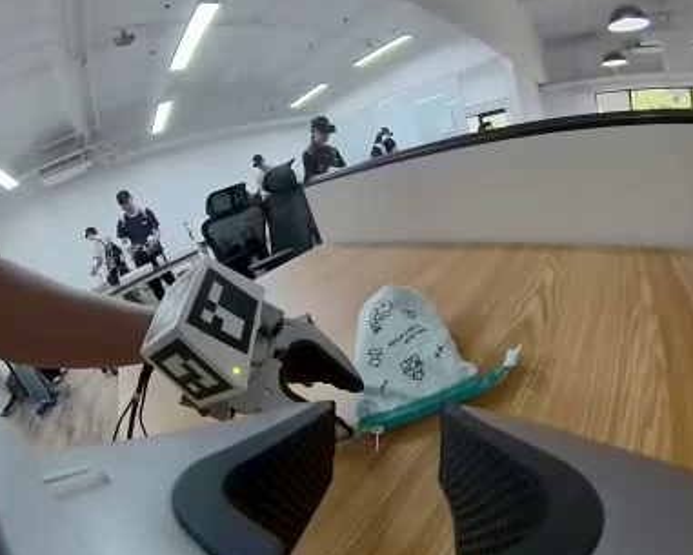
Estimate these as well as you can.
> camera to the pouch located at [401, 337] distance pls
The camera is 31.9cm from the pouch located at [401, 337].
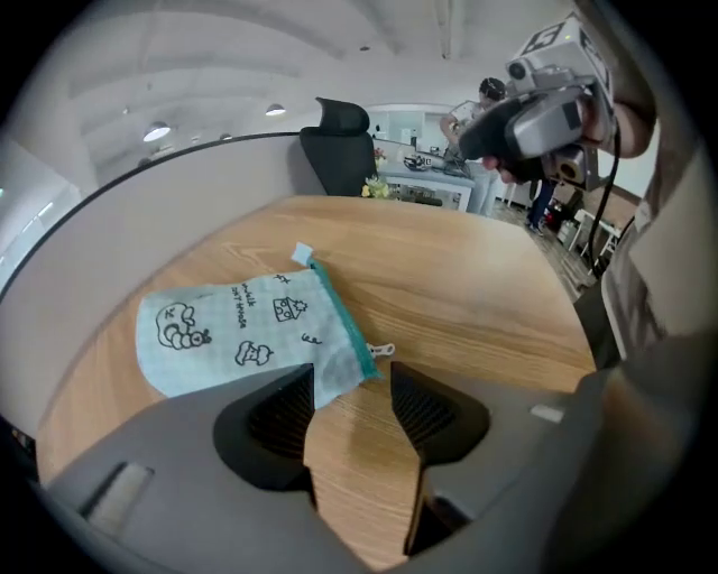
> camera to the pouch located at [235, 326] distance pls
The camera is 11.3cm from the pouch located at [235, 326].
